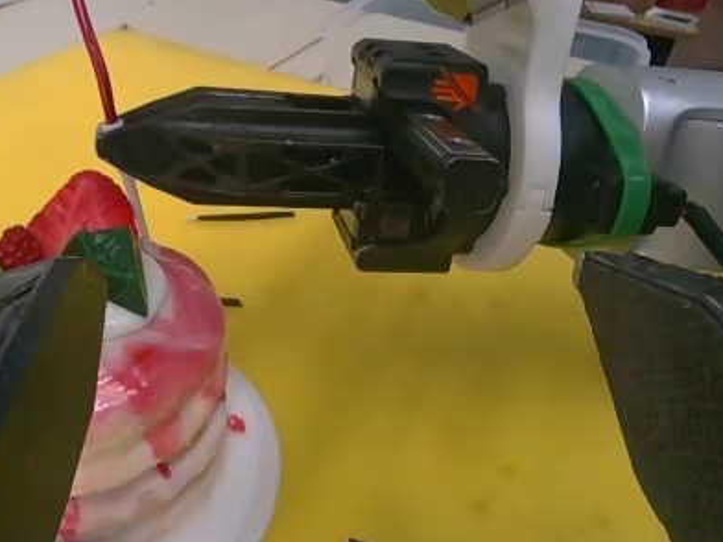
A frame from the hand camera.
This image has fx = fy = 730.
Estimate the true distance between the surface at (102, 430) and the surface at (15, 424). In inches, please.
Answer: 4.4
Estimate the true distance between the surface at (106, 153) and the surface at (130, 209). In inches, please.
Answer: 0.7
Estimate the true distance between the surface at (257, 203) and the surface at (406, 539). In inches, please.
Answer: 4.4
